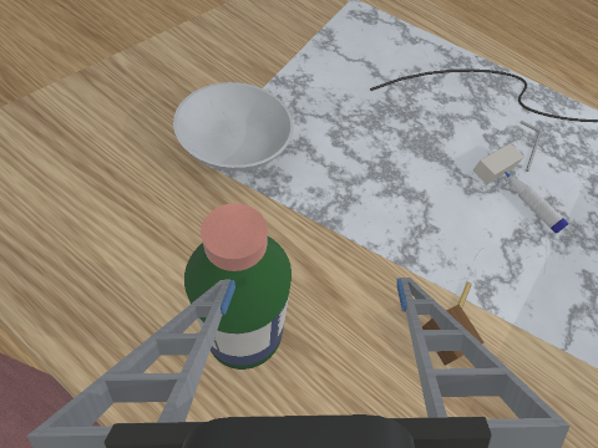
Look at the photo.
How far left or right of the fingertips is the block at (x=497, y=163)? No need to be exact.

Right by 19 centimeters

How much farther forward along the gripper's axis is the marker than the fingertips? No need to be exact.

25 centimeters

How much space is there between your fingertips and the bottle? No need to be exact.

4 centimeters

